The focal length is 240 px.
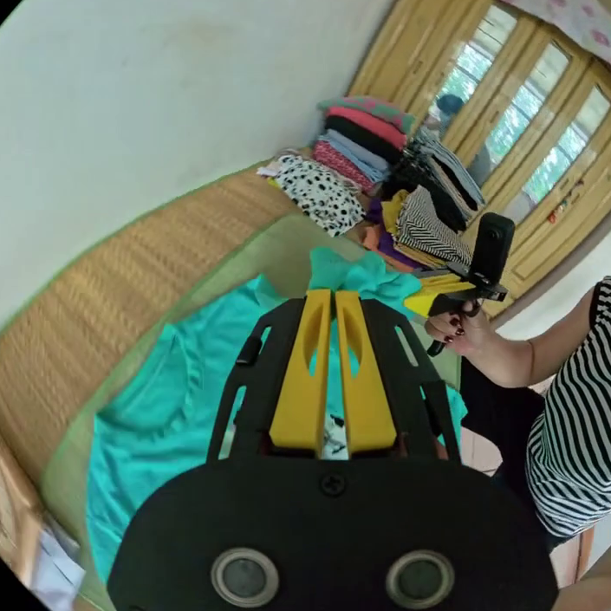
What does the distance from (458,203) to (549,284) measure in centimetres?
167.8

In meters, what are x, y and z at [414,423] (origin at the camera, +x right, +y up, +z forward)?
(0.031, -0.035, 0.062)

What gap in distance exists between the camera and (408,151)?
1212 mm

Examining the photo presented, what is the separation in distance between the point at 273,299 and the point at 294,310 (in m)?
0.568

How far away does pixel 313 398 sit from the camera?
0.075 m

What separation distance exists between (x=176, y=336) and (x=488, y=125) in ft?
6.844

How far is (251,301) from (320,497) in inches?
24.68

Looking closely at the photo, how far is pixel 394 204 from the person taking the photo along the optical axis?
43.15 inches

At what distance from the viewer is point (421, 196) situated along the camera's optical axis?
1021mm

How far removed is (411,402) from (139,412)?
53.4 centimetres

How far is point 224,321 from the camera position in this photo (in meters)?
0.595

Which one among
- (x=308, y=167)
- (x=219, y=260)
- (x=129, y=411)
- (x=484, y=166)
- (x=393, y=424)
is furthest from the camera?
(x=484, y=166)

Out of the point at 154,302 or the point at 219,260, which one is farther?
the point at 219,260

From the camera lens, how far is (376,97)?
1301 millimetres

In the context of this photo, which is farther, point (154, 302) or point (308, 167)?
point (308, 167)

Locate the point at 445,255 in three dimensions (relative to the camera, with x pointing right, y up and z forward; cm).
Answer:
(57.9, 20.9, 89.2)

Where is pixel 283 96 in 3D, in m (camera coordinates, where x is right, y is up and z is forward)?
(-0.134, 0.980, 0.905)

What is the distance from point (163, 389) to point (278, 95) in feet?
3.979

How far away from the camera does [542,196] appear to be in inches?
48.07

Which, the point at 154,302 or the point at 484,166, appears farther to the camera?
the point at 484,166

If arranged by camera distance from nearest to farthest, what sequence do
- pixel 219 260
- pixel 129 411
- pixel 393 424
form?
pixel 393 424, pixel 129 411, pixel 219 260

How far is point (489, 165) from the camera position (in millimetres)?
1296

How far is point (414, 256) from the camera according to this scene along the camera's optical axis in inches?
36.48
